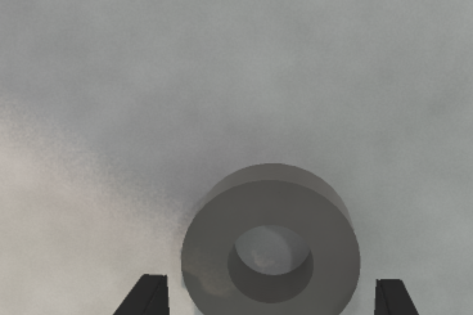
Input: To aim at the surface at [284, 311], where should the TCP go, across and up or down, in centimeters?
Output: 0.5 cm to the right and 1.0 cm down.
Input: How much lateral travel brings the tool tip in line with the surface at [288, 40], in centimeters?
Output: 0.6 cm to the right.
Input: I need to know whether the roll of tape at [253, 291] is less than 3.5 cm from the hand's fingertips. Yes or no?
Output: Yes.
